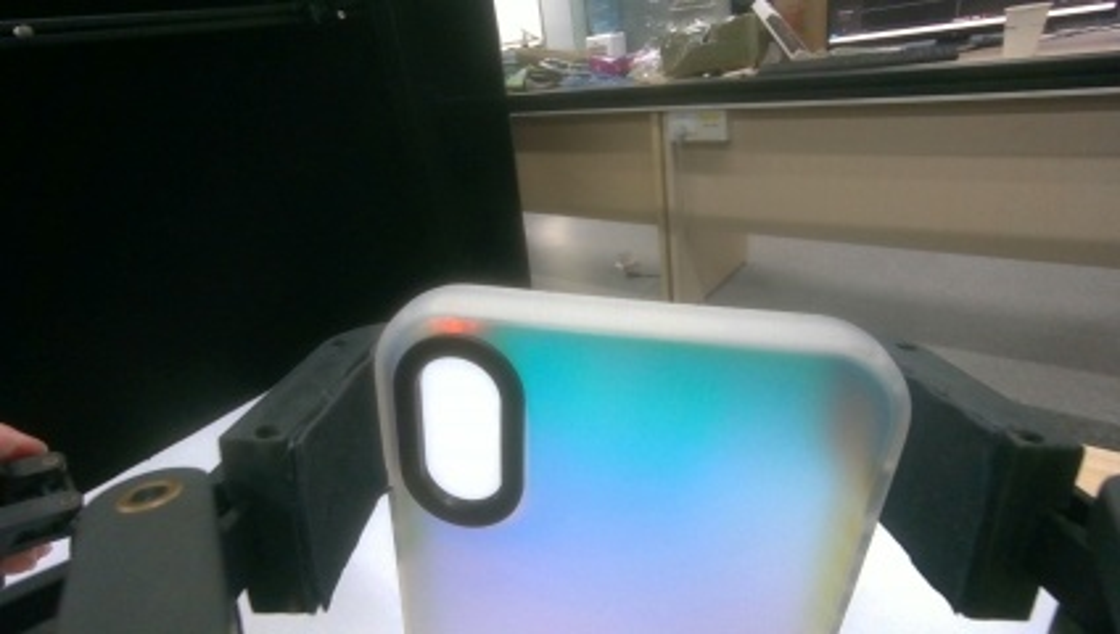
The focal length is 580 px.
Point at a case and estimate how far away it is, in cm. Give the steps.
Pixel: (661, 463)
Edges: (386, 459), (896, 459)
Size in the image = 896 - 386 = 510 px
Real size ≈ 7.0 cm
Depth = focal length × real size / size in the image = 580 × 7.0 / 510 = 8.0 cm
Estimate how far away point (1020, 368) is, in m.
1.471
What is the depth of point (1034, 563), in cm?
7.4
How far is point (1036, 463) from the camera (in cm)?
7.0
